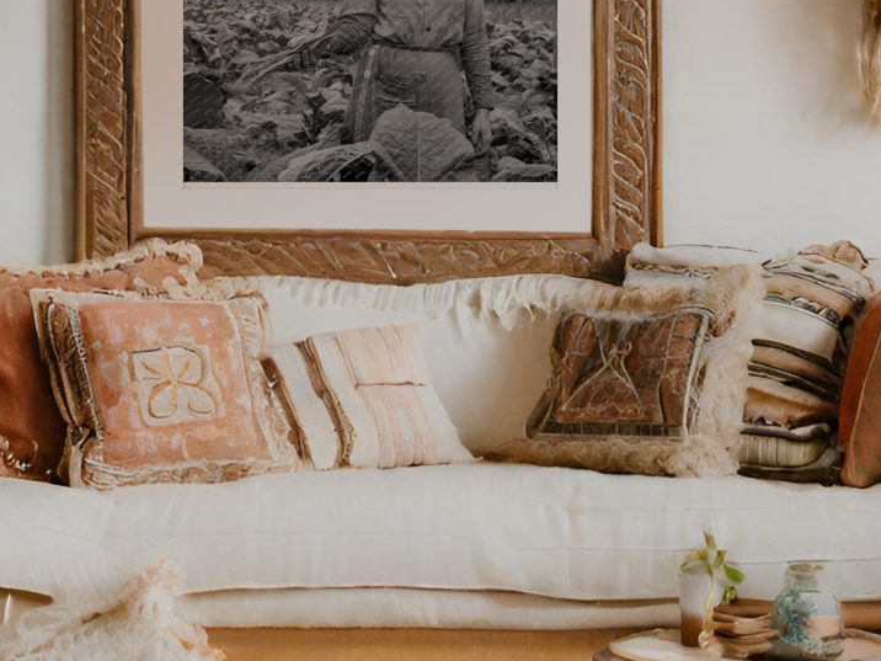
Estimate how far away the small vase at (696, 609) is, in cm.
227.4
